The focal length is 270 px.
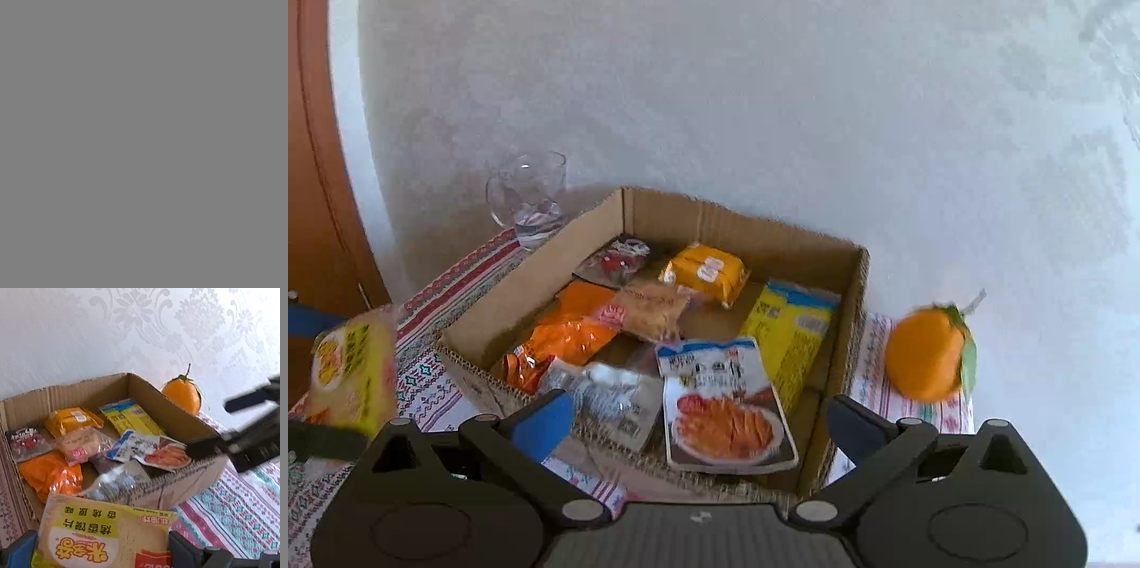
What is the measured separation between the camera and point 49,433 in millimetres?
402

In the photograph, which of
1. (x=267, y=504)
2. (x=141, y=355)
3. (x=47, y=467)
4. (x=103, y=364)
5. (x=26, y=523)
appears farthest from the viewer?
(x=141, y=355)

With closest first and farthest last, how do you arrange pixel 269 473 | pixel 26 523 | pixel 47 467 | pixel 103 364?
pixel 26 523
pixel 47 467
pixel 269 473
pixel 103 364

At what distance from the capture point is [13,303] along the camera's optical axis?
332 mm

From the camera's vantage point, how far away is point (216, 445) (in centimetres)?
20.7

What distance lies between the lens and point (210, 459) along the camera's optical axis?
0.30 m

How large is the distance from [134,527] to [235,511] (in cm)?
23.9

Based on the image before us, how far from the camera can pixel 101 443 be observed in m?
0.35

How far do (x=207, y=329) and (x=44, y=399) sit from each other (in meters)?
0.40

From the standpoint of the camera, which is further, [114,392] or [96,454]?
[114,392]

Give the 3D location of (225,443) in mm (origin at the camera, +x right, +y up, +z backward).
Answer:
(65, -10, -193)

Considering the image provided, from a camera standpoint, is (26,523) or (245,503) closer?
(26,523)

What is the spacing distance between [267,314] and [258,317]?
0.06 meters

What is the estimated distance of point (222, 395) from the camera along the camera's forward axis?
731mm

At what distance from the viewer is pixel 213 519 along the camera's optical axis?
1.030 ft

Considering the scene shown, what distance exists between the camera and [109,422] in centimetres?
43.4

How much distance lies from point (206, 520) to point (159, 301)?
0.40 metres

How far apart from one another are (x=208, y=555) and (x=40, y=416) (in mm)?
378

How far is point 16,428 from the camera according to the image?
1.307 ft

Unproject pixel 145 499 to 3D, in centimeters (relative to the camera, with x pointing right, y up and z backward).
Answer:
(0.7, -7.2, -26.2)

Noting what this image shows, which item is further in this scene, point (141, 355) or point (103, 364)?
point (141, 355)

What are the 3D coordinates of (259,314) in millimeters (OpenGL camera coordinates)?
(346, 335, -659)

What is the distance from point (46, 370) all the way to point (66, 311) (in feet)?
0.35
